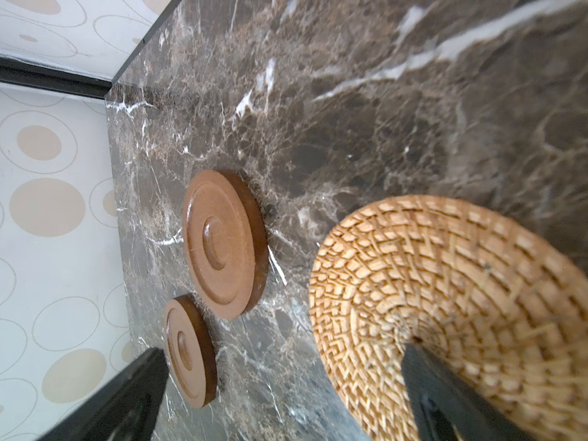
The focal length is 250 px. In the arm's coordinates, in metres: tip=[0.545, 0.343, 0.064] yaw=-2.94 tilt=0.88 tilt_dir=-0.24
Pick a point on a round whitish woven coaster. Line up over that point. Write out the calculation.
Round whitish woven coaster: pixel (429, 270)
Spot straight below the gripper: (339, 323)
Error right in the image ≈ 0.036 m
Error up in the image ≈ 0.033 m
Image right, in the arm's axes = (cos(yaw), sin(yaw)) = (cos(-2.94), sin(-2.94)) = (-0.980, -0.200)
Image up, in the arm's axes = (-sin(yaw), cos(yaw)) = (0.200, -0.980)
Move = error right · image right + error up · image up = 0.036 · (-0.980, -0.200) + 0.033 · (0.200, -0.980) = (-0.029, -0.040) m
Goal = tip + move = (0.545, 0.343) + (-0.029, -0.040) = (0.516, 0.303) m
Length of the move = √((-0.029)² + (-0.040)²) = 0.049 m
Lined up before the move (within 0.02 m)? 0.049 ≥ 0.02, so no
